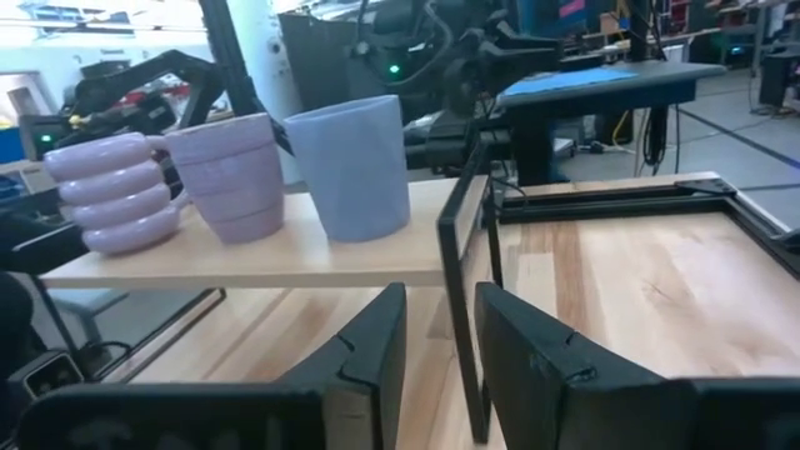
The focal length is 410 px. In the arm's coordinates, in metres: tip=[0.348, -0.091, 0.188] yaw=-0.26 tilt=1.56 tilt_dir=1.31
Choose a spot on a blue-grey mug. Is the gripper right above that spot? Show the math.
Blue-grey mug: pixel (350, 169)
Going straight down, the gripper lands: below the picture
Error right in the picture ≈ -0.048 m
Error up in the picture ≈ 0.190 m
Picture right, in the arm's axes = (cos(yaw), sin(yaw)) = (cos(-0.26), sin(-0.26)) = (0.966, -0.257)
Picture up, in the arm's axes = (-sin(yaw), cos(yaw)) = (0.257, 0.966)
Move = error right × picture right + error up × picture up = -0.048 × (0.966, -0.257) + 0.190 × (0.257, 0.966) = (0.002, 0.196) m
New position = tip + move = (0.348, -0.091) + (0.002, 0.196) = (0.350, 0.105) m
Length of the move = √(0.002² + 0.196²) = 0.196 m
Lined up (within 0.02 m)? 0.196 ≥ 0.02, so no
